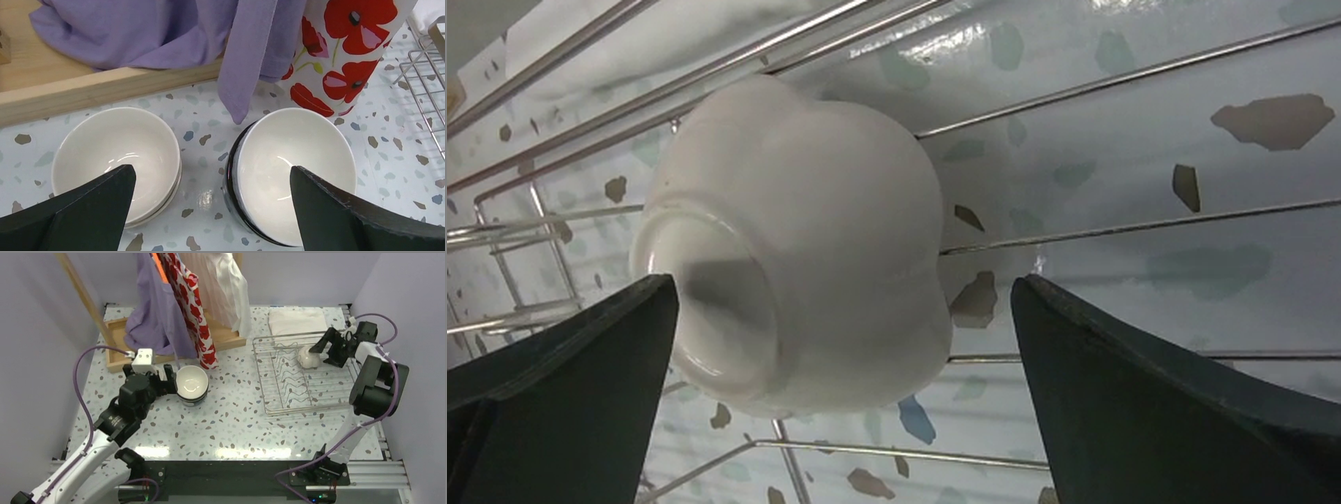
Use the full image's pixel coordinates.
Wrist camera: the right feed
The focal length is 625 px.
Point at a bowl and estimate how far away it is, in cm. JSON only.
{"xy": [803, 246], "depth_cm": 13.4}
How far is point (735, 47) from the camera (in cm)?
20.0
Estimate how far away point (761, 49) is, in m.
0.20
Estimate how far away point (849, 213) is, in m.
0.14
